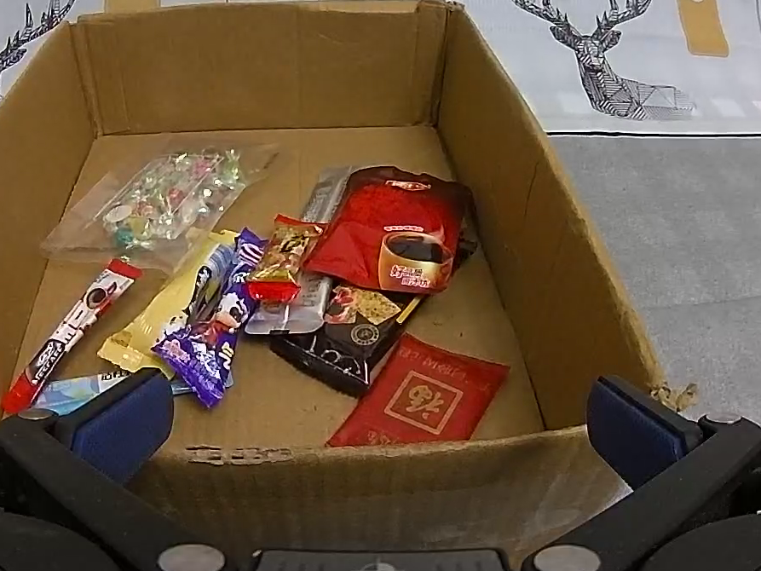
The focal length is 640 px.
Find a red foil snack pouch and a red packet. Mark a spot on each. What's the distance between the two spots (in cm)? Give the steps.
Red foil snack pouch: at (393, 234), depth ≈ 35.0 cm
Red packet: at (426, 395), depth ≈ 28.9 cm
Offset in the image plane ≈ 7.5 cm
Depth offset = 35.0 - 28.9 = 6.1 cm
Straight-line distance = sqrt(offset in the image plane^2 + depth offset^2) = sqrt(7.5^2 + 6.1^2) = 9.7 cm
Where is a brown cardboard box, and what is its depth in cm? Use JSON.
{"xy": [402, 84], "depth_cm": 46.1}
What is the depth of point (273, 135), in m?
0.469
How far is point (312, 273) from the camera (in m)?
0.331
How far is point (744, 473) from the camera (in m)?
0.073
